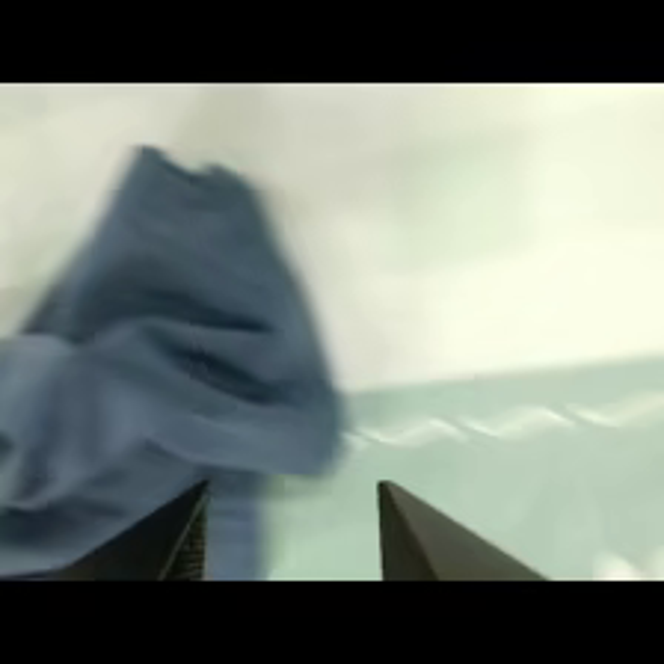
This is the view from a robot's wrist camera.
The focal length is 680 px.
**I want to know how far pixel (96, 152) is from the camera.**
About 0.255 m.

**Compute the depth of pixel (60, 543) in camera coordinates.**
About 0.304 m.

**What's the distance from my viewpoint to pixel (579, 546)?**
About 0.249 m.

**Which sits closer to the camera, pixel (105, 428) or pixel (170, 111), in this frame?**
Pixel (170, 111).

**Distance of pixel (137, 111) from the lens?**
About 0.244 m.

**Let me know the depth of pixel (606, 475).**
About 0.237 m.

